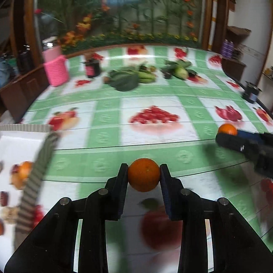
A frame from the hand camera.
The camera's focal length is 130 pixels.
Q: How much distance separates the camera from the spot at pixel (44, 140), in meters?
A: 0.169 m
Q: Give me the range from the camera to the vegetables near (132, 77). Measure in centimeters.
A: 32.2 cm
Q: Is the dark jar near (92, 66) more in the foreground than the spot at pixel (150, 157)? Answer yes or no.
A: no
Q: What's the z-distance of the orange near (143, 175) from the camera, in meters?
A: 0.102 m
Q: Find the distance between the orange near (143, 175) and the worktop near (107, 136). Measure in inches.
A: 5.2 in
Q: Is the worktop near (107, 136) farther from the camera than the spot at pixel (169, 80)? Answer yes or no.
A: no
